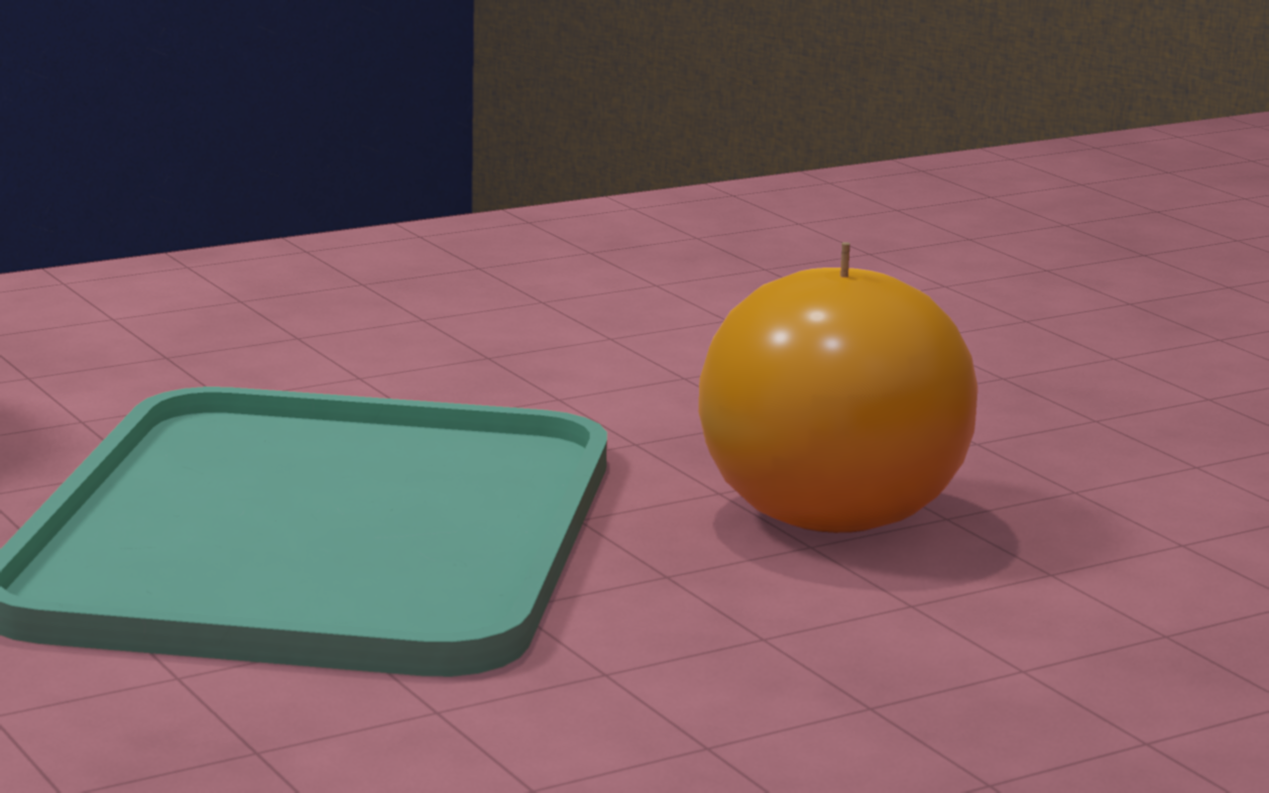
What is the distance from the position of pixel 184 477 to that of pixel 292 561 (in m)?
0.078

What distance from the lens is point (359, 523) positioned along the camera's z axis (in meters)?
0.859

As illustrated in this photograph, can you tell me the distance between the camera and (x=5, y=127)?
3.546 m

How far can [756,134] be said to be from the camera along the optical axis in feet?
12.799

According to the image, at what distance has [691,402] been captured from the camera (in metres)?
0.982

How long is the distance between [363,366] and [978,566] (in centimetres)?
26.1

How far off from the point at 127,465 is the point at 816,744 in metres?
0.274

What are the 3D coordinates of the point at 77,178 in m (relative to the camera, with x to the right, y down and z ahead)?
(-0.706, -0.276, 3.656)

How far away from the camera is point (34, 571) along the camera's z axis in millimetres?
817

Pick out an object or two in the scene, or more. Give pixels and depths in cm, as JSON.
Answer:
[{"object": "tray", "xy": [308, 532], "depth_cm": 85.1}]

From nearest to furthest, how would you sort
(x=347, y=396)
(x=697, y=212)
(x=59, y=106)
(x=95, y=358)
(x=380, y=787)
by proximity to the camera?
(x=380, y=787) → (x=347, y=396) → (x=95, y=358) → (x=697, y=212) → (x=59, y=106)

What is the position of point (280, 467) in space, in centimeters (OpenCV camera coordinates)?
(-11.1, 2.2, 90.3)

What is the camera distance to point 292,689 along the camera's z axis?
754 mm

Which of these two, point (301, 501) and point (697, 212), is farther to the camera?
point (697, 212)

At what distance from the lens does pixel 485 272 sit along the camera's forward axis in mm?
1124

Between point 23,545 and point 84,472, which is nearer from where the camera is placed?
point 23,545

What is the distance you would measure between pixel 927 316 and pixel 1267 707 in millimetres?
158

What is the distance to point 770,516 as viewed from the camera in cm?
86.1
